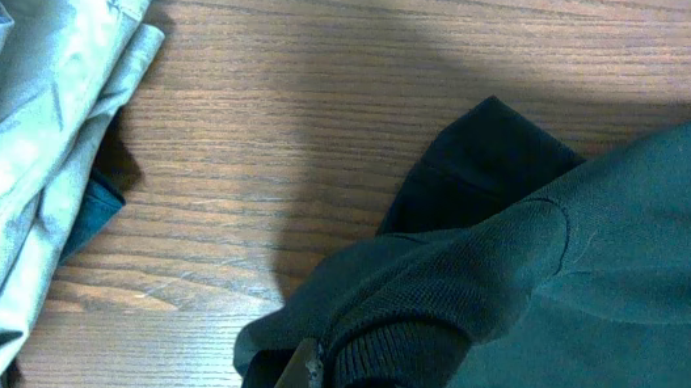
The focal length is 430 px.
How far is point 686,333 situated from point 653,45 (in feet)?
0.622

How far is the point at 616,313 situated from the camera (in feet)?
0.855

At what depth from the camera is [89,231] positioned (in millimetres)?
234

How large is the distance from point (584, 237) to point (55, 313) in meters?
0.321

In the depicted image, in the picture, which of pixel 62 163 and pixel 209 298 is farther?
pixel 209 298

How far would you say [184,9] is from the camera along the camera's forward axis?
0.278 m

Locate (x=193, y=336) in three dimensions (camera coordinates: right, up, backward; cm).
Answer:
(-9.7, -9.1, -26.6)

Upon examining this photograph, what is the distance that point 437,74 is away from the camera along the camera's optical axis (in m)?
0.283

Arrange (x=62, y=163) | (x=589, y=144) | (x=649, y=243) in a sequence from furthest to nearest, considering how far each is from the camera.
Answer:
(x=589, y=144), (x=649, y=243), (x=62, y=163)

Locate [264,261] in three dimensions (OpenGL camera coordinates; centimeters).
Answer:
(-5.2, -4.3, -27.1)

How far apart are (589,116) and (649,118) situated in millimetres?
41

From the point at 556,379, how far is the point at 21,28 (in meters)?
0.365

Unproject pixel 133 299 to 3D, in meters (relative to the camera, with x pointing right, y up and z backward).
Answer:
(-0.136, -0.067, -0.265)

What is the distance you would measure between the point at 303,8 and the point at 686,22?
25.6 centimetres

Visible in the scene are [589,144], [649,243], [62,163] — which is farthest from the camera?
[589,144]

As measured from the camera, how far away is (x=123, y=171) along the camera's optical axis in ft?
0.884

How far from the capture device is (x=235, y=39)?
0.913ft

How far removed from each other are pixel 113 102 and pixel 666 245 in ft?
1.069

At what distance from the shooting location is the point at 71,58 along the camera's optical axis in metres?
0.222

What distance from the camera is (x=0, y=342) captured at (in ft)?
0.623

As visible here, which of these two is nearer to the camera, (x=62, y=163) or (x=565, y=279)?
(x=62, y=163)

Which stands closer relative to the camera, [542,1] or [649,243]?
[649,243]

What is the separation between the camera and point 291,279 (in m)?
0.270
